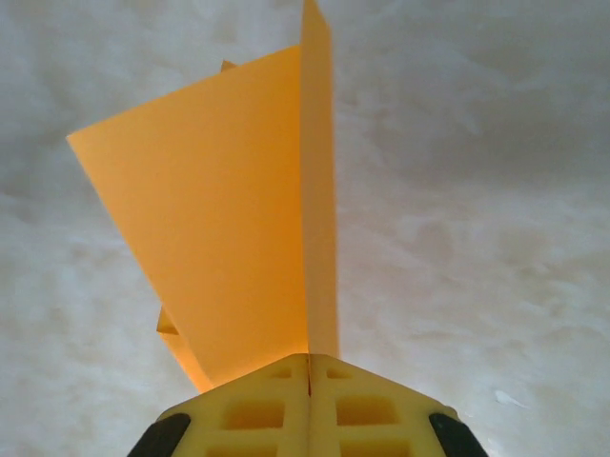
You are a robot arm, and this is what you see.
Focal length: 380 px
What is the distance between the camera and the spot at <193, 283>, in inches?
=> About 4.1 in from the camera.
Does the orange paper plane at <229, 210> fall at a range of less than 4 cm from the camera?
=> Nope.
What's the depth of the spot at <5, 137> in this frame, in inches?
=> The camera is 12.0 in from the spot at <5, 137>.
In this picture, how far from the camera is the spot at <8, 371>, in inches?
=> About 11.9 in from the camera.
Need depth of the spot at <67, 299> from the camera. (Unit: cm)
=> The camera is 28.6 cm from the spot at <67, 299>.
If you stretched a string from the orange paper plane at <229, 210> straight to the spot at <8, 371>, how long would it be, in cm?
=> Looks like 32.3 cm.
